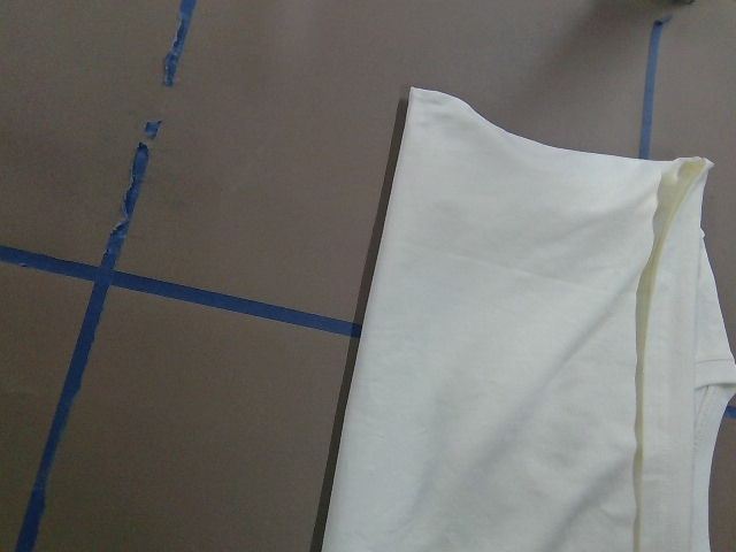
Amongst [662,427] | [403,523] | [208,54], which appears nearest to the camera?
[403,523]

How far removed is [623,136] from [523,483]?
0.308m

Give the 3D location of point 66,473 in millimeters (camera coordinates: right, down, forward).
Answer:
(-186, 120, 328)

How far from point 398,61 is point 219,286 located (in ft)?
0.753

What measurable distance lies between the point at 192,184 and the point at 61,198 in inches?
3.31

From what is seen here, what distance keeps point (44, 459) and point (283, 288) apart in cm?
18.1

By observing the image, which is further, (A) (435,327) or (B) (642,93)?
(B) (642,93)

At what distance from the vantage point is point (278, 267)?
38.0cm

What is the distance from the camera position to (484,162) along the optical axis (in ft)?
1.422

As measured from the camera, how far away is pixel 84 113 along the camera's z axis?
36.7cm

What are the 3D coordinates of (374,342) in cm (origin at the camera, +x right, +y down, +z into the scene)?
(0.4, 4.5, 38.4)

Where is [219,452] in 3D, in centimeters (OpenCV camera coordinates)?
(-9.8, 11.4, 35.0)

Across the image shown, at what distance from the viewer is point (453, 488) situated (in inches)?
14.96

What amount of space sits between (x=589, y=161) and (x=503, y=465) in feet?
0.862

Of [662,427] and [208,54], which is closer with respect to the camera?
[208,54]

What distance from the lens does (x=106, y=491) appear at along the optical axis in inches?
13.05

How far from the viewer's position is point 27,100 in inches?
14.17

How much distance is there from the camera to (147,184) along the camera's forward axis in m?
0.369

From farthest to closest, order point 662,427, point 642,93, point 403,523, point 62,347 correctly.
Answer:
point 642,93 > point 662,427 > point 403,523 > point 62,347

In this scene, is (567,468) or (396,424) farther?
(567,468)

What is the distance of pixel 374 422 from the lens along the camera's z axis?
37.2cm

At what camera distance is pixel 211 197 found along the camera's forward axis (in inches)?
14.87

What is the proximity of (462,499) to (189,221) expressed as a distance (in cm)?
27.5
